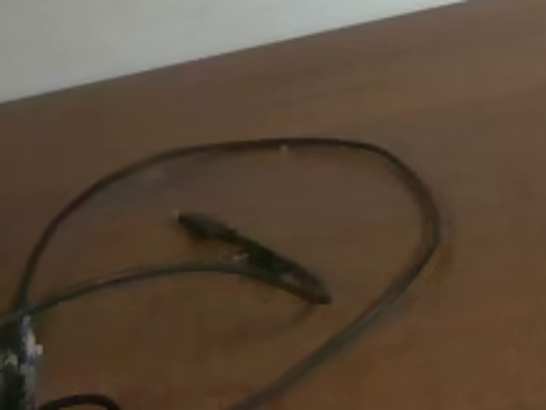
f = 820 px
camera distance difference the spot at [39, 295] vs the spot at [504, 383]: 15.0 cm
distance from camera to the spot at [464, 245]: 37.8 cm
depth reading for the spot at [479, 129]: 45.3 cm
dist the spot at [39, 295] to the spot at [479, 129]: 25.0 cm
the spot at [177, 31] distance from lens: 65.1 cm
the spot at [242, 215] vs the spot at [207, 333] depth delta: 6.7 cm
